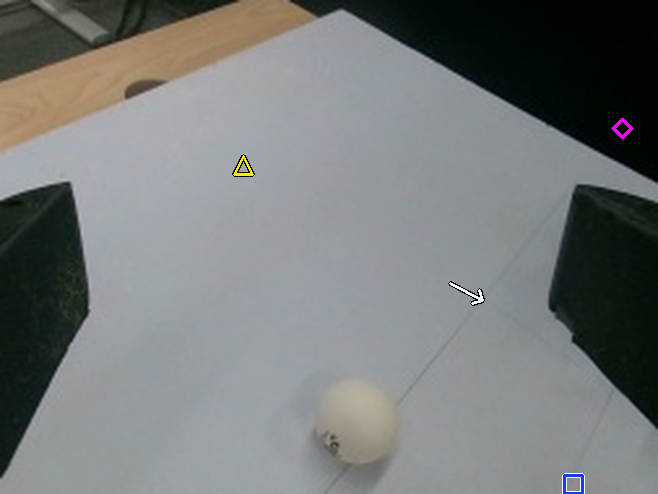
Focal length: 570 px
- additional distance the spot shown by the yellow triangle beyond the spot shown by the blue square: 0.111 m.
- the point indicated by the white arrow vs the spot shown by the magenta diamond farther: The spot shown by the magenta diamond.
